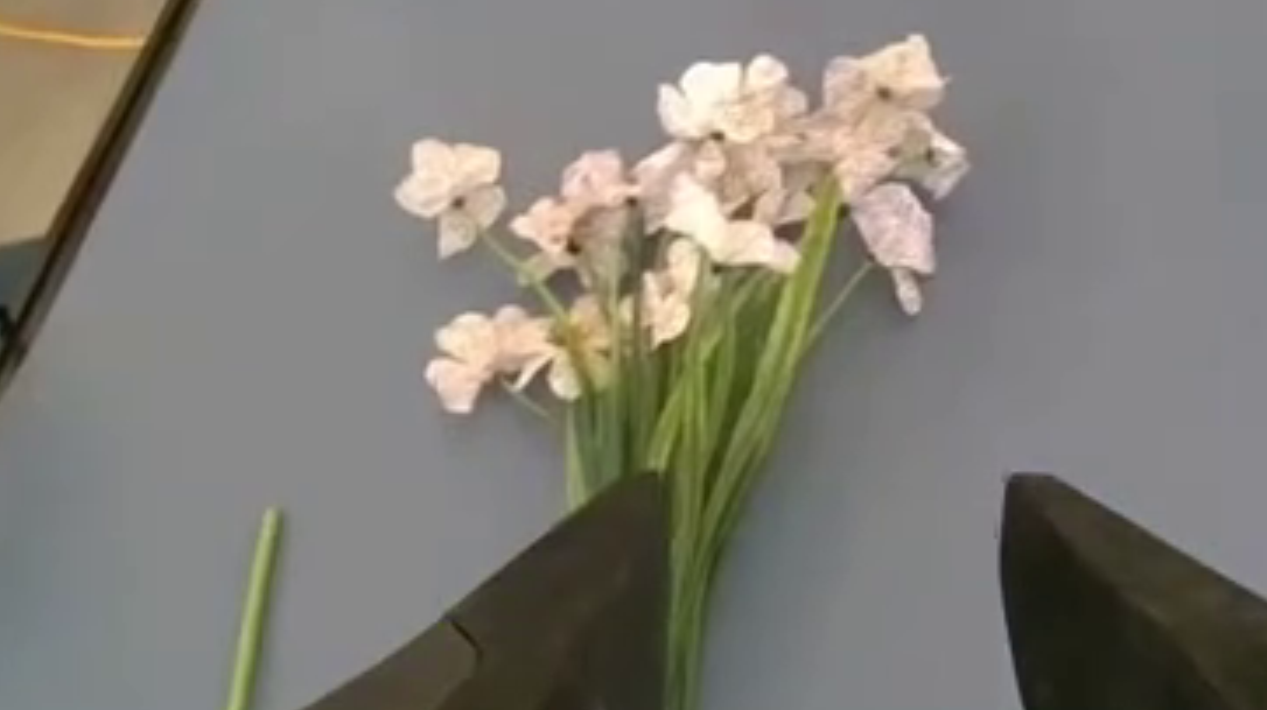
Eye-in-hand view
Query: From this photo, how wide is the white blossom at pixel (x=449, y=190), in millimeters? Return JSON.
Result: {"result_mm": 32}
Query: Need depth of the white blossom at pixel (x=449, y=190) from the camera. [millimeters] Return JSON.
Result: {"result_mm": 340}
